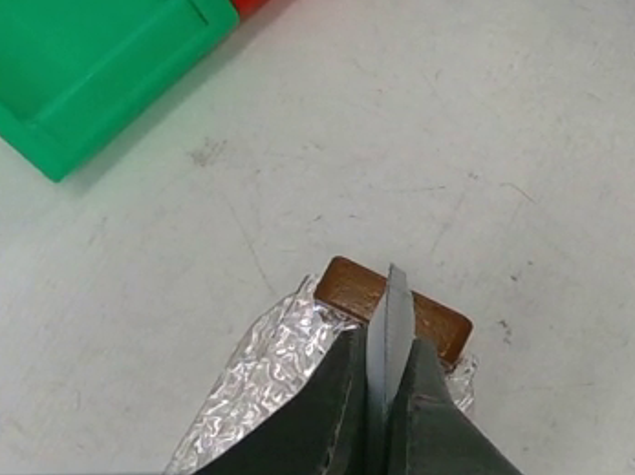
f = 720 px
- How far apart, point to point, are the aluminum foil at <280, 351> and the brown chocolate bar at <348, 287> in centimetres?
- They're about 8.4cm apart.
